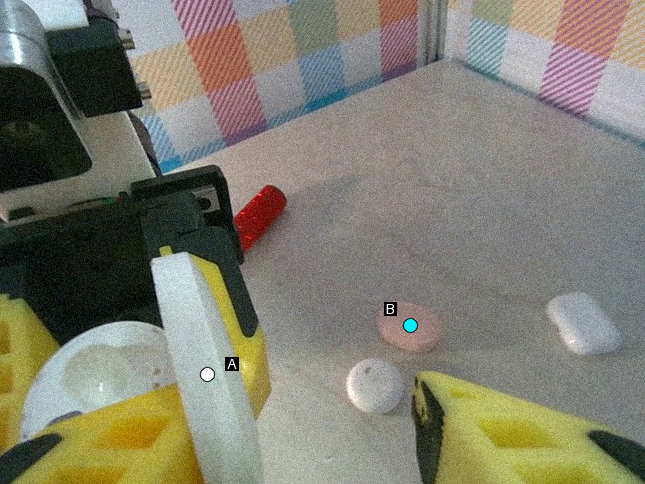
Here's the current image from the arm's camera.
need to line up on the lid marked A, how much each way left by 2.1 centimeters, up by 2.1 centimeters
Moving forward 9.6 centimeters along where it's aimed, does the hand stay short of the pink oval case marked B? yes
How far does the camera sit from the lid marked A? about 7.0 centimeters
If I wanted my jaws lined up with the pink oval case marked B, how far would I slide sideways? right by 8.5 centimeters
